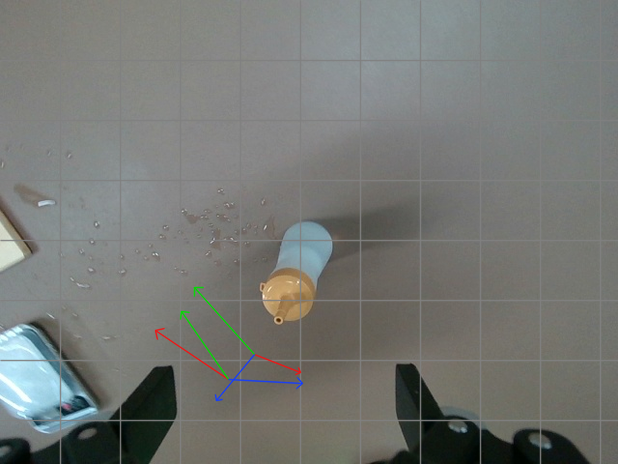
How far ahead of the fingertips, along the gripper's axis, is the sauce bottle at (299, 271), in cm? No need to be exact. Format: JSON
{"value_cm": 23}
